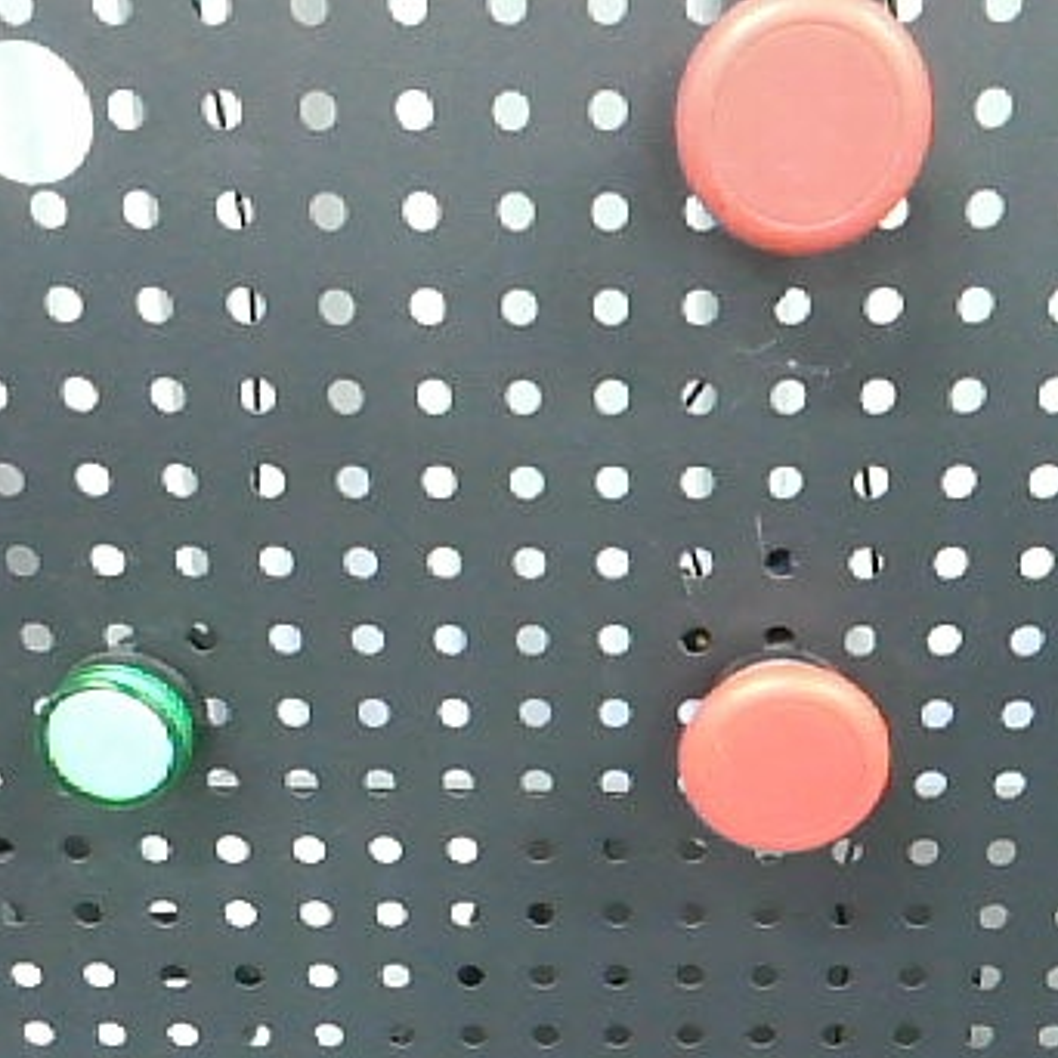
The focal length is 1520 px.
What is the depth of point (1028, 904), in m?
0.317
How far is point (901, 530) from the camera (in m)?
0.280
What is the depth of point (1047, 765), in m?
0.302
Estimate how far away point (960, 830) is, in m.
0.308
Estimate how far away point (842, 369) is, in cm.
26.9
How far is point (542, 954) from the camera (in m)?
0.324
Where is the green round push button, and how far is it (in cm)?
(109, 731), 28.7 cm
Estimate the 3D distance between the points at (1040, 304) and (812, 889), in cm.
12.3
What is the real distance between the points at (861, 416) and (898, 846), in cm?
8.9
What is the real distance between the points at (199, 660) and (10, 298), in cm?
7.2
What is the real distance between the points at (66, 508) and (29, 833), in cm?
7.3
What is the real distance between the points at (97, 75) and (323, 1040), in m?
0.196
